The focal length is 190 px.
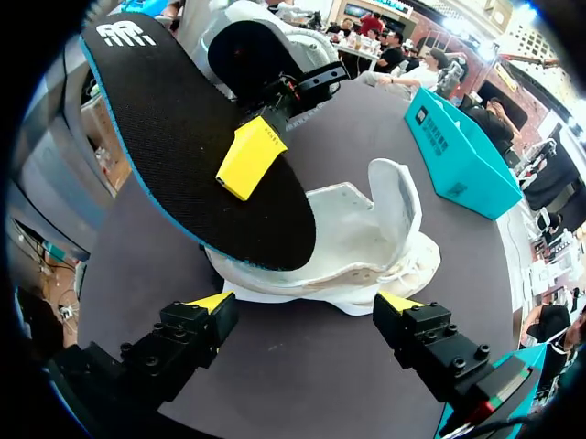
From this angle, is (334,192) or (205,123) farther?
(334,192)

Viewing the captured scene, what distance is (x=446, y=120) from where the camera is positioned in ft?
1.047

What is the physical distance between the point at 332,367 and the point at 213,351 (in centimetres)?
17.4

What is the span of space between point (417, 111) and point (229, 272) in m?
0.636

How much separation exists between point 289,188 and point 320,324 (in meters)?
0.163

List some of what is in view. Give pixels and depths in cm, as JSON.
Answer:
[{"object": "shoe", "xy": [365, 243], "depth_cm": 17.1}]

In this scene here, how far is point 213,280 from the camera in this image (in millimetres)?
208

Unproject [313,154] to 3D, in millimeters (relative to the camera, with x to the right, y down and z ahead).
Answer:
(13, -131, 338)

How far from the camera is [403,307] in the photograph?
0.081m

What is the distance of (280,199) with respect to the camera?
123 mm

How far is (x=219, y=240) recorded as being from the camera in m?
0.081

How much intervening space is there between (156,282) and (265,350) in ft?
0.541

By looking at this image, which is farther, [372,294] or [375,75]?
[375,75]

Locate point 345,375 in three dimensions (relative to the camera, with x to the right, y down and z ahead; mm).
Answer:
(47, 183, 178)

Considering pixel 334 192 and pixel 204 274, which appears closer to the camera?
pixel 334 192

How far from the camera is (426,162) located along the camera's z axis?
40.7 centimetres

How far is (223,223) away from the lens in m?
0.085

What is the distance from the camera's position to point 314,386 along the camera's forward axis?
0.548 ft
